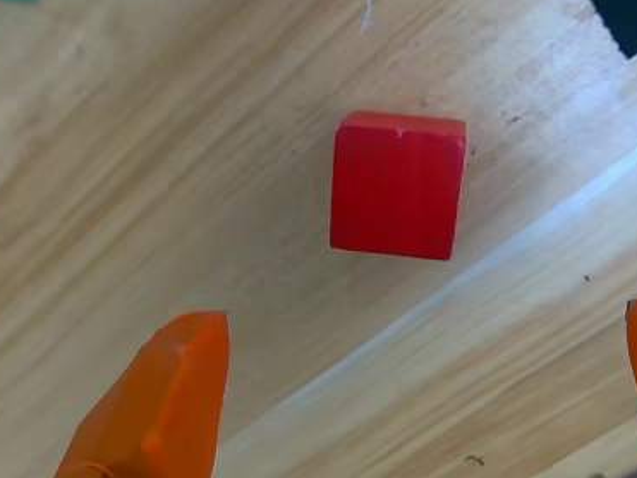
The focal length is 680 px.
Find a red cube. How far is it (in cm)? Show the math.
Pixel: (397, 162)
Endpoints: (333, 179), (459, 191)
Size in pixels = √((459 − 333)² + (191 − 179)²) = 127 px
Physical size ≈ 3.9 cm
Distance = focal length × physical size ÷ size in pixels = 680 × 3.9 ÷ 127 = 20.9 cm
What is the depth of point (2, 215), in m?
0.270
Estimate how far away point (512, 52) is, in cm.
23.1
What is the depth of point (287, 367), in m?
0.281
